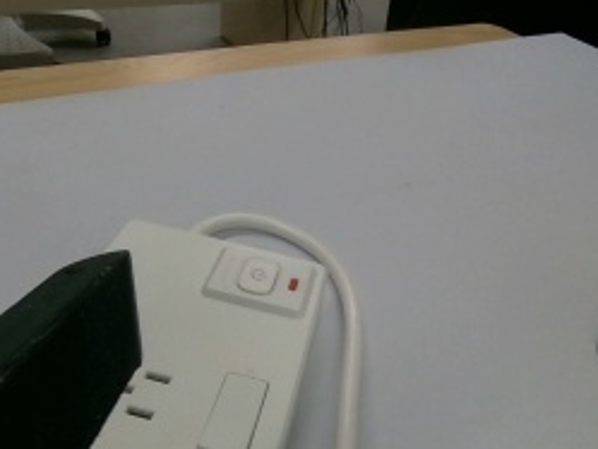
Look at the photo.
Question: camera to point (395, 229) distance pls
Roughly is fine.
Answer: 28 cm

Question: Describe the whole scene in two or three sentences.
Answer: A white power strip with a power button, a small red indicator and a curved white cable rests on a pale grey surface. A dark gripper finger reaches in from the lower left, partly covering the strip. Behind, there is a wooden edge, with some dark cables and part of a wheeled base beyond it.

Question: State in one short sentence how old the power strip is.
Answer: I can't tell the power strip's age from this photo.

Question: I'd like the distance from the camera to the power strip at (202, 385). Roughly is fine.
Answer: 16 cm

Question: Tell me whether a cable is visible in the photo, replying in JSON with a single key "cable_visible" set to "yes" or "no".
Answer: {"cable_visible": "yes"}

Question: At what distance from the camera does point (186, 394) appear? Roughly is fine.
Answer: 16 cm

